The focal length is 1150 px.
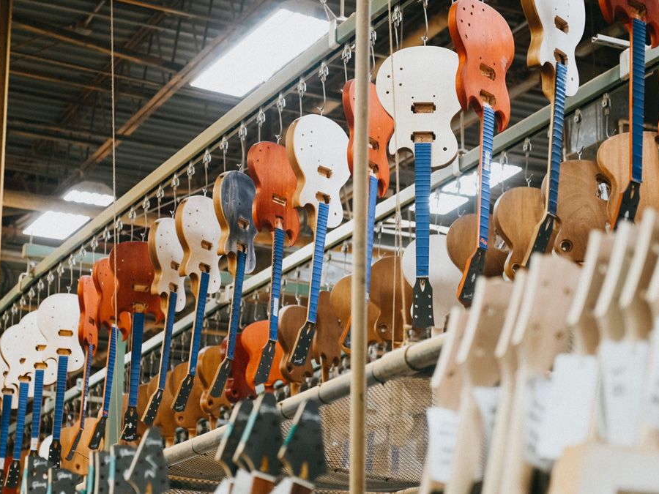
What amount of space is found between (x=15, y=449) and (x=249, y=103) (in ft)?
7.80

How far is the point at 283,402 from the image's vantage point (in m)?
3.29

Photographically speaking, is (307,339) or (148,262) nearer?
(307,339)

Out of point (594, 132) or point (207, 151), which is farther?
point (594, 132)

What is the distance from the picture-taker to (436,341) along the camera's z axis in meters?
2.32

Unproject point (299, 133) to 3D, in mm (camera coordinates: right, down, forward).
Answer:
(-91, -350, 3552)

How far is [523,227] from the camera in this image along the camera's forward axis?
3.16 metres

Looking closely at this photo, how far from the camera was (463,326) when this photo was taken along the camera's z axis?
142 cm

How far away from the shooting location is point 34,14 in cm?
872

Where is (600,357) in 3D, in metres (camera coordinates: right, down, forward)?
(0.28, 0.12, 1.21)

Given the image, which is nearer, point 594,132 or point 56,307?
point 56,307

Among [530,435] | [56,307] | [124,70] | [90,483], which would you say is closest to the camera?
[530,435]

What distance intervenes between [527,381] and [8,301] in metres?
6.10

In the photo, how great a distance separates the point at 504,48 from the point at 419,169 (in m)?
0.40

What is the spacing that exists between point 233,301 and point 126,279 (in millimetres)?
895

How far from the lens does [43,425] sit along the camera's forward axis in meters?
11.8

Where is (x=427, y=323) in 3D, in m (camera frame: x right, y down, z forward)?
(0.24, 0.19, 2.80)

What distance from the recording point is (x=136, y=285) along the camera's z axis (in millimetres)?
4617

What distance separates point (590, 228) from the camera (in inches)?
120

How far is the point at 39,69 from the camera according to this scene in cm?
960

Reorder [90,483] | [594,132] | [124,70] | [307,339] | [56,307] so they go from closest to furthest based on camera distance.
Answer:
[90,483] → [307,339] → [56,307] → [594,132] → [124,70]

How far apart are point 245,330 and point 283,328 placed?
45 centimetres

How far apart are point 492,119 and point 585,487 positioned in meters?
1.97
